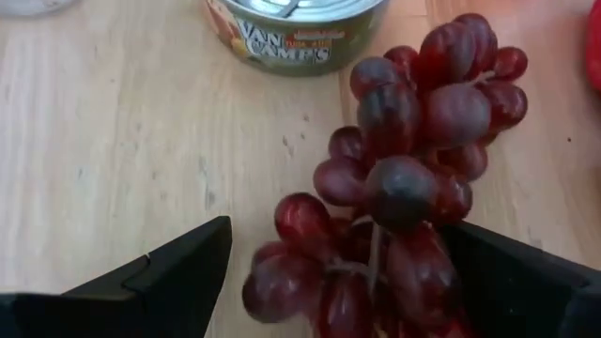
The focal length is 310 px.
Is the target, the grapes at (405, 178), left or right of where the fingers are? Right.
